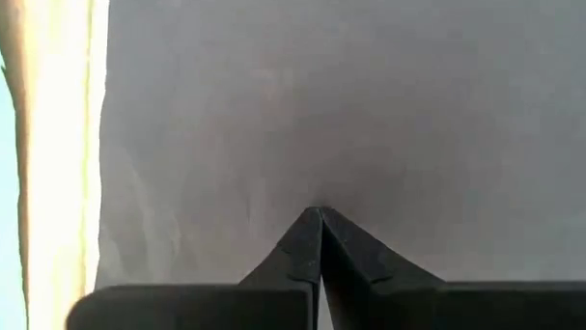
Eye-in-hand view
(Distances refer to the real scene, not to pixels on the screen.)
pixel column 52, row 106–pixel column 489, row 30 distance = 14.6cm.
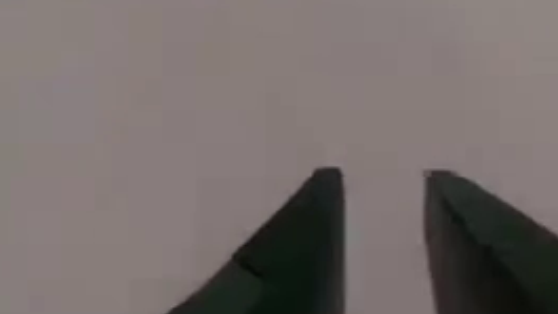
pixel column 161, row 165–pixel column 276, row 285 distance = 7.3cm.
